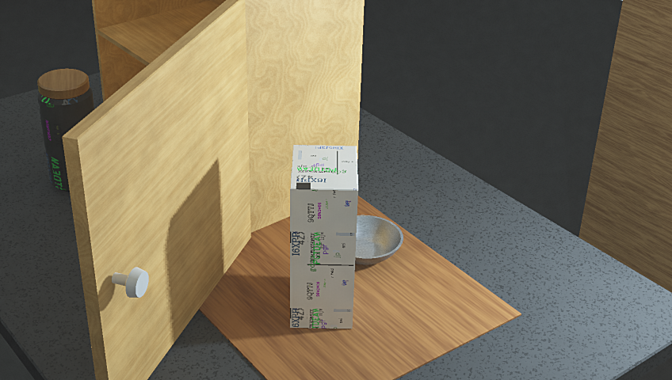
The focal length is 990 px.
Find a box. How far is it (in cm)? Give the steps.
Position in the image: (322, 236)
Edges: (324, 146), (324, 328)
Size in the image = 328 - 146 = 182 px
Actual size ≈ 19.8 cm
Distance = focal length × actual size / size in the image = 990 × 19.8 / 182 = 107.7 cm
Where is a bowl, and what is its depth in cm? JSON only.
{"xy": [376, 239], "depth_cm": 121.9}
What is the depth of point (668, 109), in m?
2.248
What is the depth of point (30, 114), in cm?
149.1
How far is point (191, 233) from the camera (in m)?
1.044
